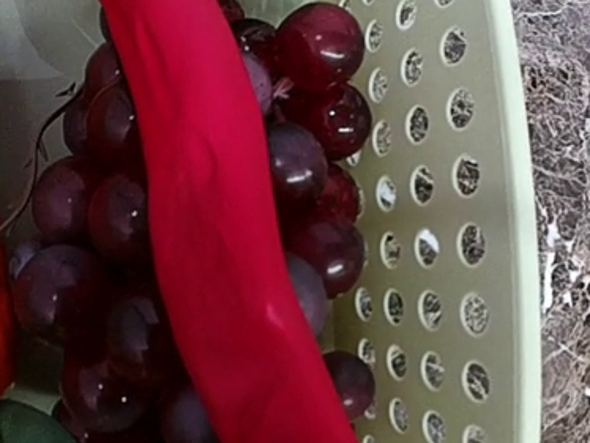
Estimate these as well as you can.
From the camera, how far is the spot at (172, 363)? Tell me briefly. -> Approximately 9.3 cm.
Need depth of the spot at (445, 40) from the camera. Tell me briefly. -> It's roughly 11.5 cm from the lens.
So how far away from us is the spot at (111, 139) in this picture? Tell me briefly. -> The depth is 9.9 cm.
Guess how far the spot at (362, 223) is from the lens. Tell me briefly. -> 14.9 cm.
